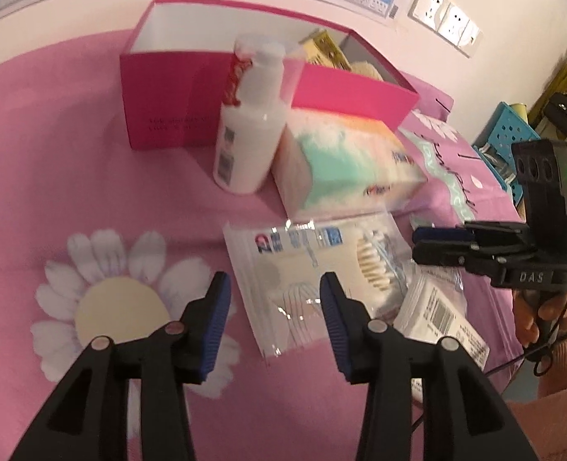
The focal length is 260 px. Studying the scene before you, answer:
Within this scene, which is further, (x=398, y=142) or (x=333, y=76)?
(x=398, y=142)

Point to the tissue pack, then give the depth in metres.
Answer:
(347, 166), 0.164 metres

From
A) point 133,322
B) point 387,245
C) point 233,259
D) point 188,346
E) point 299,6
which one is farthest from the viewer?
point 299,6

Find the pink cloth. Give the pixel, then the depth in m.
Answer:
(90, 187), 0.155 m

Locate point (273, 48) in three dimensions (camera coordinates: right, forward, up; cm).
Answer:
(-0.5, 11.7, 10.2)

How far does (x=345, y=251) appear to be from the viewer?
175 mm

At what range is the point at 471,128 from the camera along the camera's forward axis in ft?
2.090

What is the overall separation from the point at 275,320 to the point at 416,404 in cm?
13.2

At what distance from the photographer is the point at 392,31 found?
0.326 m

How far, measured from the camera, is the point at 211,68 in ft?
0.468

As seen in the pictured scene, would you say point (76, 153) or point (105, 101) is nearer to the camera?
point (76, 153)

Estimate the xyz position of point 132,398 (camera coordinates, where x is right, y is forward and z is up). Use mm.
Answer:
(-82, 100, -95)

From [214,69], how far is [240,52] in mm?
46

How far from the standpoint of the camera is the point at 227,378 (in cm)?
12.4

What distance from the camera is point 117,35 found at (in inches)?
8.13

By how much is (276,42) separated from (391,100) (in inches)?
5.80

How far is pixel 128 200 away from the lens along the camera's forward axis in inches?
6.33

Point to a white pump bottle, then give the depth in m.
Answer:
(249,120), 0.141 m

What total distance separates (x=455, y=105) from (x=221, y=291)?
0.758 metres

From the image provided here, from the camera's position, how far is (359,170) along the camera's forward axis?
16.8 centimetres
